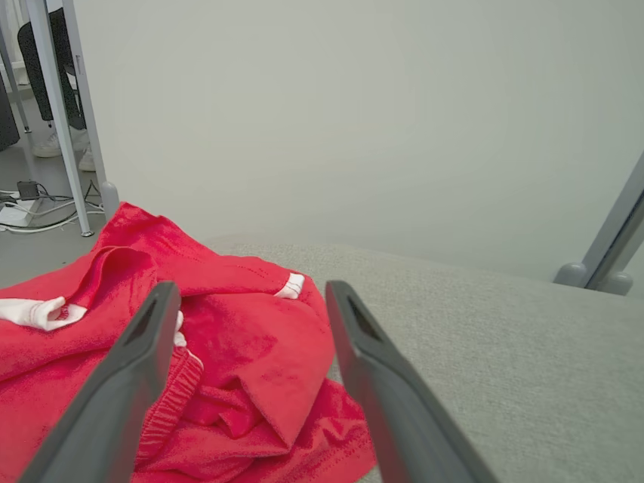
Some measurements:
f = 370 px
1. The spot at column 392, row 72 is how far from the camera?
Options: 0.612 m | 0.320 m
0.612 m
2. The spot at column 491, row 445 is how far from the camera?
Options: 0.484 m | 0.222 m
0.222 m
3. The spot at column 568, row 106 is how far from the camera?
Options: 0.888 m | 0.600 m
0.600 m
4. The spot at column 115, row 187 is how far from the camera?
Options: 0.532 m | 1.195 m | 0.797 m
0.797 m
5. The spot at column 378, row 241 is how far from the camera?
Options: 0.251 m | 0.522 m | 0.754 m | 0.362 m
0.754 m
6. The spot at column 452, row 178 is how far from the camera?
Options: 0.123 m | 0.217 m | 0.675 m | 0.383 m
0.675 m
